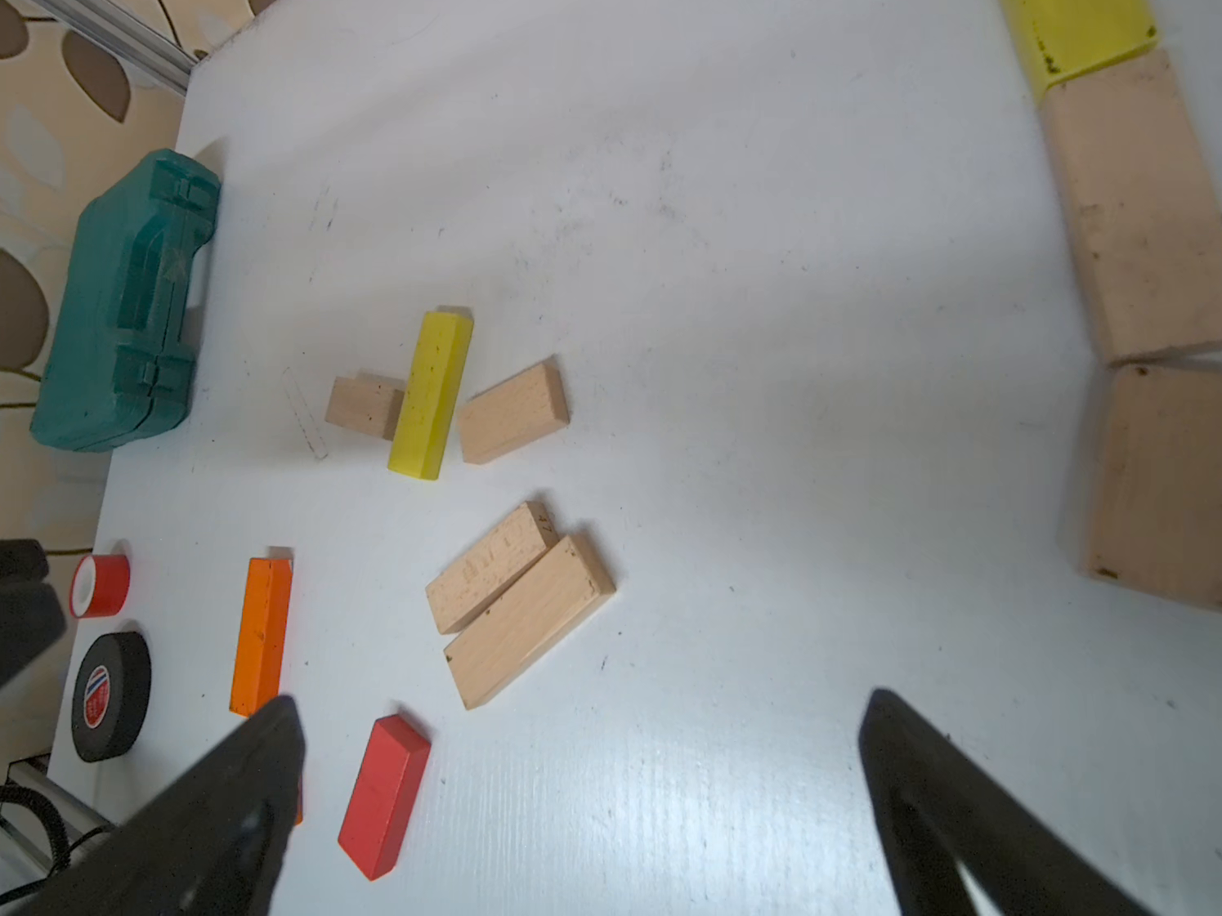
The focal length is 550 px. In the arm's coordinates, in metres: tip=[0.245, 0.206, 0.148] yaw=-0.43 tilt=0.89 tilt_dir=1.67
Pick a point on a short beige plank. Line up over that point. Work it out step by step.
Short beige plank: at (563, 587)
Spot straight below the gripper: (761, 652)
Offset right in the image ≈ -0.079 m
Offset up in the image ≈ 0.021 m
Image right, in the arm's axes = (cos(yaw), sin(yaw)) = (cos(-0.43), sin(-0.43)) = (0.909, -0.417)
Image up, in the arm's axes = (-sin(yaw), cos(yaw)) = (0.417, 0.909)
Move = offset right * image right + offset up * image up = -0.079 * (0.909, -0.417) + 0.021 * (0.417, 0.909) = (-0.063, 0.052) m
Target = tip + move = (0.245, 0.206) + (-0.063, 0.052) = (0.182, 0.258) m
Length of the move = sqrt((-0.063)^2 + 0.052^2) = 0.082 m
Lined up already (within 0.02 m)? 0.082 >= 0.02, so no
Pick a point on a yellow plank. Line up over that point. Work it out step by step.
Yellow plank: at (443, 335)
Spot straight below the gripper: (761, 652)
Offset right in the image ≈ -0.161 m
Offset up in the image ≈ 0.150 m
Image right, in the arm's axes = (cos(yaw), sin(yaw)) = (cos(-0.43), sin(-0.43)) = (0.909, -0.417)
Image up, in the arm's axes = (-sin(yaw), cos(yaw)) = (0.417, 0.909)
Move = offset right * image right + offset up * image up = -0.161 * (0.909, -0.417) + 0.150 * (0.417, 0.909) = (-0.084, 0.203) m
Target = tip + move = (0.245, 0.206) + (-0.084, 0.203) = (0.161, 0.409) m
Length of the move = sqrt((-0.084)^2 + 0.203^2) = 0.220 m
Lined up already (within 0.02 m)? 0.220 >= 0.02, so no
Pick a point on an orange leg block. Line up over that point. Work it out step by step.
Orange leg block: at (269, 583)
Spot straight below the gripper: (761, 652)
Offset right in the image ≈ -0.304 m
Offset up in the image ≈ 0.020 m
Image right, in the arm's axes = (cos(yaw), sin(yaw)) = (cos(-0.43), sin(-0.43)) = (0.909, -0.417)
Image up, in the arm's axes = (-sin(yaw), cos(yaw)) = (0.417, 0.909)
Move = offset right * image right + offset up * image up = -0.304 * (0.909, -0.417) + 0.020 * (0.417, 0.909) = (-0.268, 0.145) m
Target = tip + move = (0.245, 0.206) + (-0.268, 0.145) = (-0.023, 0.351) m
Length of the move = sqrt((-0.268)^2 + 0.145^2) = 0.305 m
Lined up already (within 0.02 m)? 0.305 >= 0.02, so no
